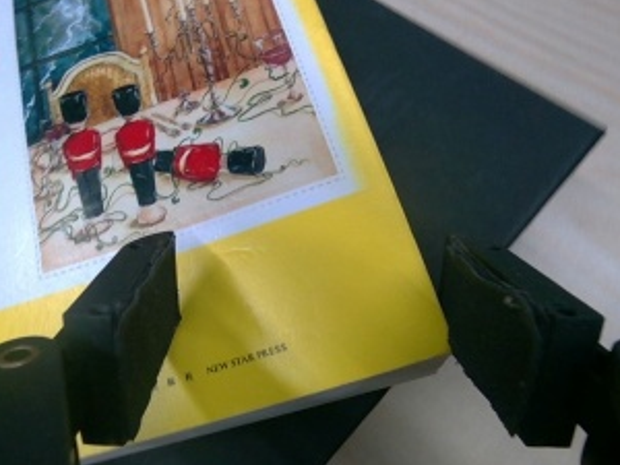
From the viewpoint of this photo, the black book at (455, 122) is 13.1 cm away.
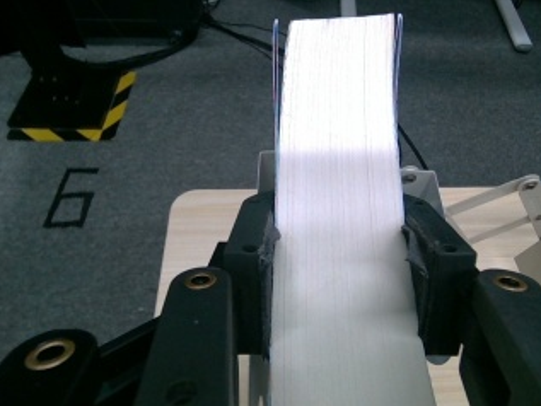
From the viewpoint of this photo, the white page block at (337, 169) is 10.3 cm away.
